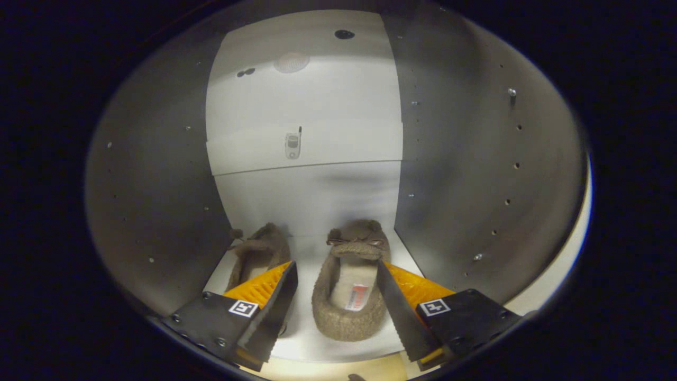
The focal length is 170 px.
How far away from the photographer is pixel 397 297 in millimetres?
88

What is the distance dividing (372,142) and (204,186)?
1.018 feet

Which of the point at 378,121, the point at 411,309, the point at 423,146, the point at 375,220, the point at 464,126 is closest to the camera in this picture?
the point at 411,309

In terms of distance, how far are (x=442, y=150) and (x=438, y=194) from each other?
0.06 metres

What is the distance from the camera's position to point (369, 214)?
337mm

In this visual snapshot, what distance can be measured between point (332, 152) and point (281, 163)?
0.297ft

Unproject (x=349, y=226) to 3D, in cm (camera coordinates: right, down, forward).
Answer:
(1.4, 6.6, 34.3)

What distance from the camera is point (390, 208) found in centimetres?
33.5

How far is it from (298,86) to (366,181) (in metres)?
0.23

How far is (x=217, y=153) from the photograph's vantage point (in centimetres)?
25.0

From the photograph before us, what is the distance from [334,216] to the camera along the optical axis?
0.33 meters

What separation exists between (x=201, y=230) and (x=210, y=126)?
0.22m

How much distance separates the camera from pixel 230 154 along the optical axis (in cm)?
25.6

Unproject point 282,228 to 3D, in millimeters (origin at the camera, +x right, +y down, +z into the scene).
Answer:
(-123, 72, 334)

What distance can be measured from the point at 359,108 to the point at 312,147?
10.8 centimetres

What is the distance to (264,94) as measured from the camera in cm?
22.0

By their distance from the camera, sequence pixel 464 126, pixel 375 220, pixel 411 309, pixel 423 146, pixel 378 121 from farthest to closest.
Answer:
pixel 375 220, pixel 378 121, pixel 423 146, pixel 464 126, pixel 411 309

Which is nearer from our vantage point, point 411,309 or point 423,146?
point 411,309

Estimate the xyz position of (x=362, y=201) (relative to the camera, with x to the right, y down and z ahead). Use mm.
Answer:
(35, 10, 323)

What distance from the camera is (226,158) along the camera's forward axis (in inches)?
10.15

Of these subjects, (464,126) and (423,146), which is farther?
(423,146)

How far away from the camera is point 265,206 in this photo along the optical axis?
0.31m

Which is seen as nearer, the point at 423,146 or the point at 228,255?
the point at 423,146
